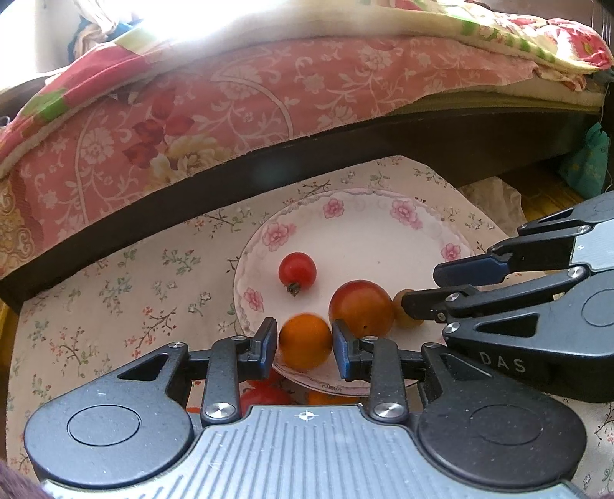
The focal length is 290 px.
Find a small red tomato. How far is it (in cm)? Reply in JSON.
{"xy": [297, 271], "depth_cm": 21.6}
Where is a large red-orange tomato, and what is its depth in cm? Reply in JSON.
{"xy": [361, 309], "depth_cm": 17.1}
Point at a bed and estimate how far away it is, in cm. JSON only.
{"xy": [230, 115], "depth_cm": 26.2}
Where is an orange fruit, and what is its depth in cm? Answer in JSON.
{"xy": [305, 334], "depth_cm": 13.8}
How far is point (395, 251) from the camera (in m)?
0.24
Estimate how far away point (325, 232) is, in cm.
25.9
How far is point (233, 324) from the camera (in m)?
0.22
